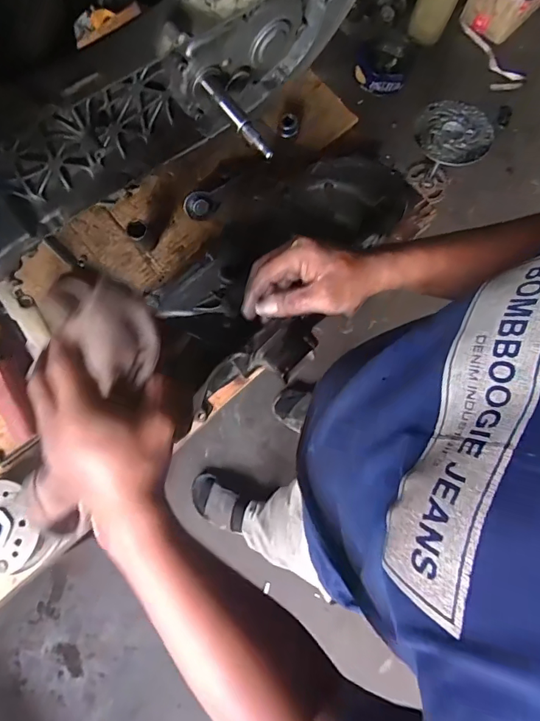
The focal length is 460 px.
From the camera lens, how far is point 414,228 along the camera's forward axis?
2.157 ft

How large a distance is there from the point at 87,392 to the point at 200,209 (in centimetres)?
39.6

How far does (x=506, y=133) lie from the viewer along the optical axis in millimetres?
1505

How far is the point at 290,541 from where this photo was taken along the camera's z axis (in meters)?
0.66

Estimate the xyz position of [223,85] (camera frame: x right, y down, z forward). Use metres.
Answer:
(-0.046, -0.266, 0.411)

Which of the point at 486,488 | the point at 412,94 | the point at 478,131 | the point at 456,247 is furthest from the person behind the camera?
the point at 412,94

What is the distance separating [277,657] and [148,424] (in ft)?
0.62

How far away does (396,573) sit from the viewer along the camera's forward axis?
256 mm

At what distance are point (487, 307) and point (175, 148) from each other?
36.5cm

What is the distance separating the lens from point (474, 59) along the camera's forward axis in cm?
155.4

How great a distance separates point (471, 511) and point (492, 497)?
12mm

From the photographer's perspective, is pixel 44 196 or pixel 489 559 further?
pixel 44 196

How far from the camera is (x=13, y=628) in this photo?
1240 millimetres

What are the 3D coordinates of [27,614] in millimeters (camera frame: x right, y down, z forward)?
(-652, 665, 1259)

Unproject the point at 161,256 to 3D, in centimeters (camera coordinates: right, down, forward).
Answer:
(-16.3, -15.9, 65.6)

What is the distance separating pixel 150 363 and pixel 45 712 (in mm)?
1357

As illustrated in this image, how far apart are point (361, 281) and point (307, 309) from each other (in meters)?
0.06

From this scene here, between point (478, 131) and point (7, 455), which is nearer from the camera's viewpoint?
point (7, 455)

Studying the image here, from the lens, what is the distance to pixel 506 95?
156.7 cm

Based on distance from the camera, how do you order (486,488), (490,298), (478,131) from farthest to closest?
(478,131), (490,298), (486,488)

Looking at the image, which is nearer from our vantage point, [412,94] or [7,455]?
[7,455]

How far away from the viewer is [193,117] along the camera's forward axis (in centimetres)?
45.2

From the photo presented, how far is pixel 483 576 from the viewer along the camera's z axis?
0.703 feet
